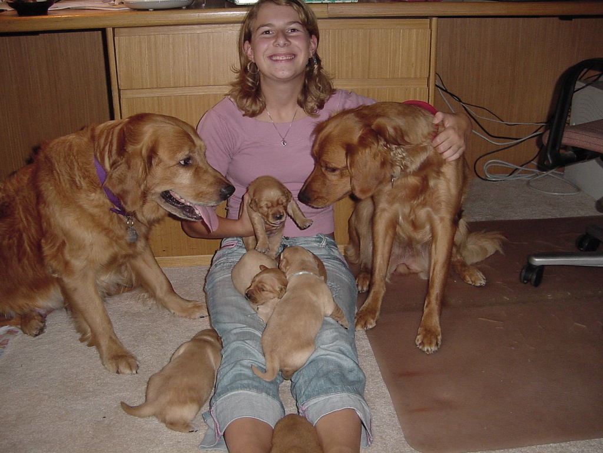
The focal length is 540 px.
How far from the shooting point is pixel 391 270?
2.75 m

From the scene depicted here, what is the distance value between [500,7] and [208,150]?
1.56 metres

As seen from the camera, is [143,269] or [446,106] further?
[446,106]

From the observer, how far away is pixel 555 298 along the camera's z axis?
2537 mm

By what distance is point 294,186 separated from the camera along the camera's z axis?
2.54 metres

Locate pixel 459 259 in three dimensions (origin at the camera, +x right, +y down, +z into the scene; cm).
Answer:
(81, 17, 279)

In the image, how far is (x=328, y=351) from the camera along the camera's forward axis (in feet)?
6.02

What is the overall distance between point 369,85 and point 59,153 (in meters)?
1.49

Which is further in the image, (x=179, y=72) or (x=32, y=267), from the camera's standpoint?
(x=179, y=72)

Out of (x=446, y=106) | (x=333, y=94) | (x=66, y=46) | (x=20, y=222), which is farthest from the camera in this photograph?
(x=446, y=106)

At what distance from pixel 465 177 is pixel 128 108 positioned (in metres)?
1.66

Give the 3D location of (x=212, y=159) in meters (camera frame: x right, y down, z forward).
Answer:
(-0.39, -0.30, 2.39)

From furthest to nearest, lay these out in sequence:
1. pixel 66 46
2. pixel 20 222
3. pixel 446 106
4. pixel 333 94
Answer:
pixel 446 106, pixel 66 46, pixel 333 94, pixel 20 222

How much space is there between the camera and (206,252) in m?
3.00

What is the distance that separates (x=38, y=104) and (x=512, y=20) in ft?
11.0

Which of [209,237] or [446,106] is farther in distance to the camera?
[446,106]

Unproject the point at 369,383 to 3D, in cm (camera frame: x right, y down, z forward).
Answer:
(25, 58, 202)

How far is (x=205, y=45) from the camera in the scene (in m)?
2.57

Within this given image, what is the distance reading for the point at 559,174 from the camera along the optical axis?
426 centimetres

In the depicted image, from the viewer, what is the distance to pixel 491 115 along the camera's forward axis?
417 centimetres

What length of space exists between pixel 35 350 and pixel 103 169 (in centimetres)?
88

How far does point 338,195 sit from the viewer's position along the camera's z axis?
2262mm

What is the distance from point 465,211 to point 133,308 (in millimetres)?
2198
